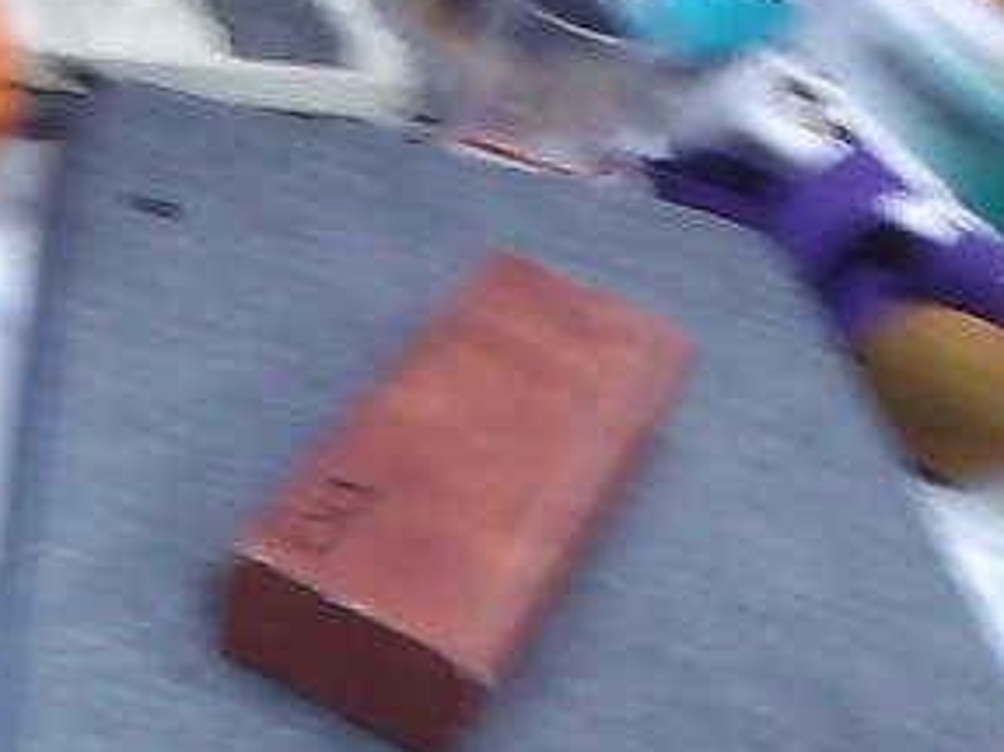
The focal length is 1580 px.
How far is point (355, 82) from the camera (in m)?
0.63
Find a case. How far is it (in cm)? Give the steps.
Position in the image: (463, 491)
Edges: (337, 420), (570, 568)
Size in pixels = sqrt((570 - 337)**2 + (568 - 420)**2) = 276 px
Actual size ~ 6.7 cm
Distance = focal length * actual size / size in pixels = 1580 * 6.7 / 276 = 38.4 cm
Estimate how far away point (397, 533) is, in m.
0.36
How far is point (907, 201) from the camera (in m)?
0.62
